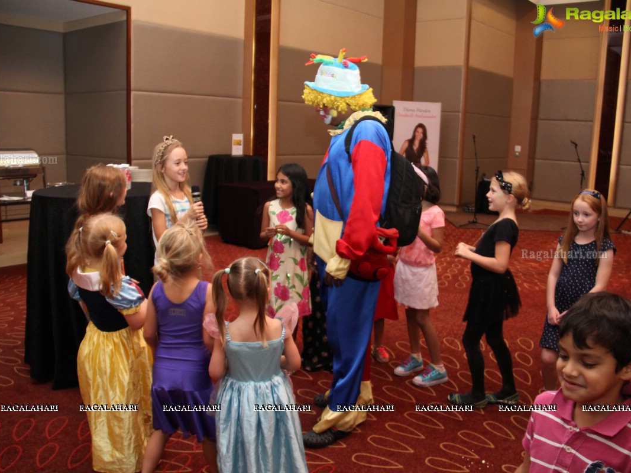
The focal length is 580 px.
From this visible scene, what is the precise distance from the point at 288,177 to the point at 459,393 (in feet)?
4.58

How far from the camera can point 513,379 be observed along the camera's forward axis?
9.34ft

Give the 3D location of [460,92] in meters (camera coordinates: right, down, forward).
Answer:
(2.33, -2.31, 9.32)

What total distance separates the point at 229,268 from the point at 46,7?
617 cm

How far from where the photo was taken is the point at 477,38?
31.0 ft

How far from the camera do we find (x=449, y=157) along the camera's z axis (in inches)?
380

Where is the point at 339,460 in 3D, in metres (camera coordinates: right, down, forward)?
(0.10, 0.89, 2.31)

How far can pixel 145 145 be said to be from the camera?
6335 mm

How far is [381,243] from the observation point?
7.54 feet

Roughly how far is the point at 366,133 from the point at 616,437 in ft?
4.76

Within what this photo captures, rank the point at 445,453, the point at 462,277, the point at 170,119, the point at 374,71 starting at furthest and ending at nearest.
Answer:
the point at 374,71 > the point at 170,119 > the point at 462,277 > the point at 445,453

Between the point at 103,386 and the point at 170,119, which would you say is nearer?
the point at 103,386

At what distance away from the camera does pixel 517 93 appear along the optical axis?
10822mm

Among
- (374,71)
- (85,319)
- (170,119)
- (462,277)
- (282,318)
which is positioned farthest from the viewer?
(374,71)

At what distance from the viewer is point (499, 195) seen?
8.44ft

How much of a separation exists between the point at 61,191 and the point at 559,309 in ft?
8.10

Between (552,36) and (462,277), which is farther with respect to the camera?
(552,36)

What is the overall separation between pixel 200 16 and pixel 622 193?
748 centimetres

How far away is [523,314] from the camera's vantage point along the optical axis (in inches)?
171

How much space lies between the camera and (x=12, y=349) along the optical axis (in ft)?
11.2

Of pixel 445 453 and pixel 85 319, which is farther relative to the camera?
pixel 85 319

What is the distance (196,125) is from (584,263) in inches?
208

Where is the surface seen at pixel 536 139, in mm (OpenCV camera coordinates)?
(4151, -1815, 10875)
